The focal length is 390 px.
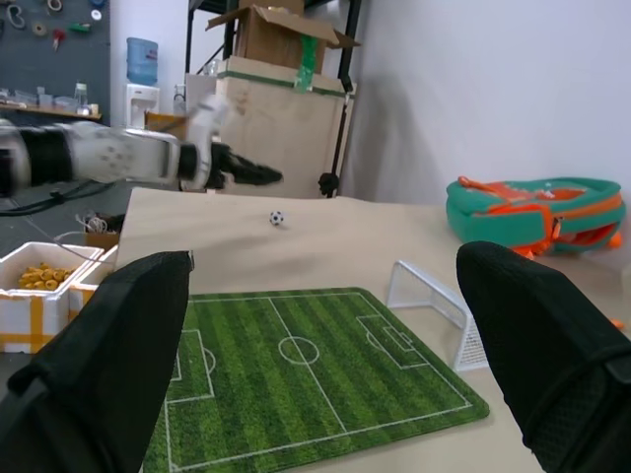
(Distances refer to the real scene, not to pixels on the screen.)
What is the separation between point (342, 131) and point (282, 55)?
0.288 m

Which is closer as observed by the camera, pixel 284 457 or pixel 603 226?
pixel 284 457

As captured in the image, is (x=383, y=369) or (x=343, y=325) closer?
(x=383, y=369)

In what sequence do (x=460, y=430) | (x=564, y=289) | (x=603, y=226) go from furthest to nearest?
(x=603, y=226)
(x=460, y=430)
(x=564, y=289)

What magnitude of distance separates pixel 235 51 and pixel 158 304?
4.000 ft

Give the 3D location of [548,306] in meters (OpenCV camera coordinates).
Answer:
(0.042, 0.012, 0.067)

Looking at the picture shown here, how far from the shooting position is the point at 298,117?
3.833 feet

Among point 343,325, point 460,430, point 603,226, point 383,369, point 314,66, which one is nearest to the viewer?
point 460,430

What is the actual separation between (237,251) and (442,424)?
309mm

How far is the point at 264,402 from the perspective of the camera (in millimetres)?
256

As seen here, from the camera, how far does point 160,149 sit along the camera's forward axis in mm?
427

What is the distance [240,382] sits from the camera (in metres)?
0.270

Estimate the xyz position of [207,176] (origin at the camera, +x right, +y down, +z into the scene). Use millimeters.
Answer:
(-123, -71, 467)

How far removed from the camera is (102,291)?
0.239ft

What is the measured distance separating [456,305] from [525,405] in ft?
0.859

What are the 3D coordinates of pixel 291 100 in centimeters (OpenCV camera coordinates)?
(-5.5, -40.1, 114.4)

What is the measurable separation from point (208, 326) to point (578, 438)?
0.978 feet

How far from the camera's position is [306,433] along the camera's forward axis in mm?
238

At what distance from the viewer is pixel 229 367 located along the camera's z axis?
28.4 cm

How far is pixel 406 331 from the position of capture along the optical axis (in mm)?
368

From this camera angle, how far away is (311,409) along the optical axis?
0.257 meters

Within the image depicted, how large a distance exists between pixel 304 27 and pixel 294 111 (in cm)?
22.8

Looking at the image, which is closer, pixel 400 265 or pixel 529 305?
pixel 529 305
